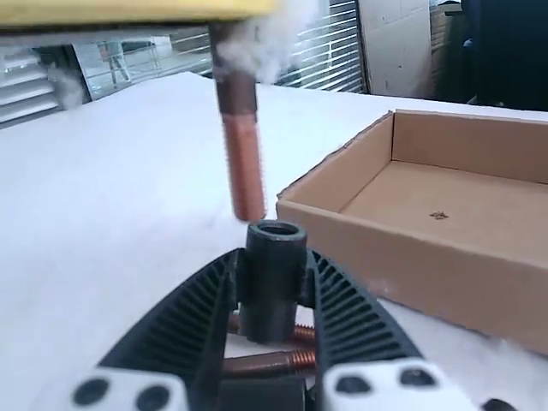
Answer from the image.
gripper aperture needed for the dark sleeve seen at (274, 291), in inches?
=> 0.8 inches
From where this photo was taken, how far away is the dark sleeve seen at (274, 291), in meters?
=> 0.117 meters
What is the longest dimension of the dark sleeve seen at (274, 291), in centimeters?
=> 3.9 centimeters
